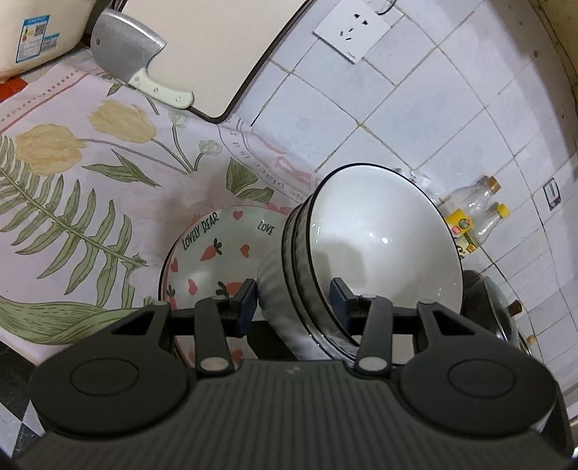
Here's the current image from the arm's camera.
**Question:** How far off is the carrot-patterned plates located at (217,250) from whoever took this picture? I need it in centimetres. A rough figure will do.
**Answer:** 23cm

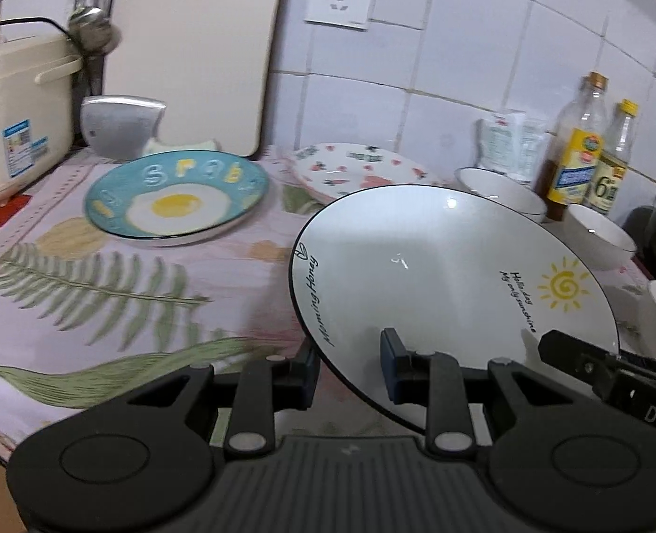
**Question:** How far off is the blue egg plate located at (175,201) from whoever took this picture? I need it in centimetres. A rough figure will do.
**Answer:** 35cm

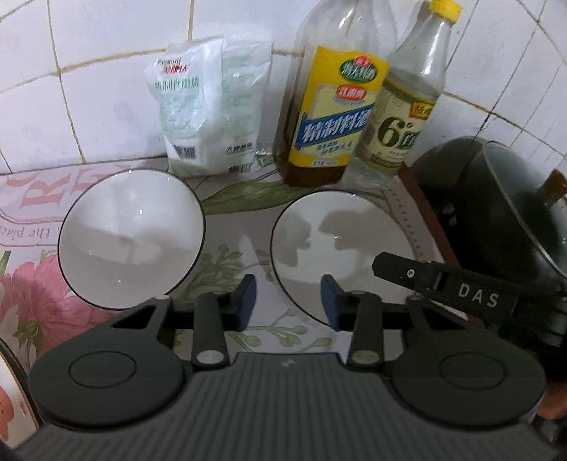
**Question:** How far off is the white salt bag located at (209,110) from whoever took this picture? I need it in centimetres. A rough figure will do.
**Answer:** 22cm

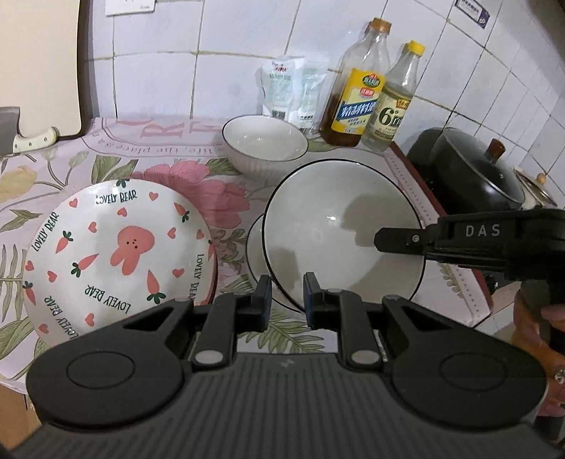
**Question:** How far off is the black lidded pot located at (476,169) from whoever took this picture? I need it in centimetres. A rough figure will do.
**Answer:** 39cm

